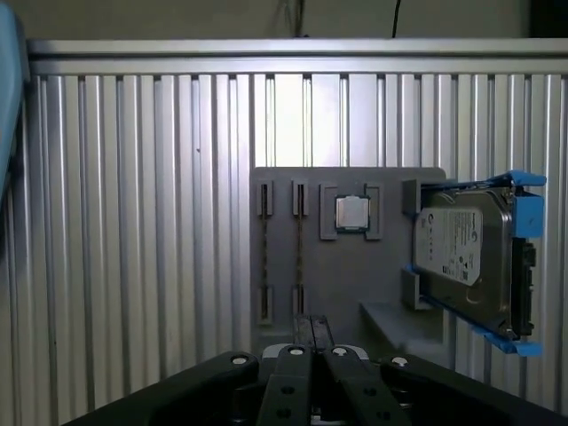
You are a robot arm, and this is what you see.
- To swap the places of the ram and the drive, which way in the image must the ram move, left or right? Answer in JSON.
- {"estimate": "right"}
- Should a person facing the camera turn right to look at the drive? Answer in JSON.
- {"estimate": "no"}
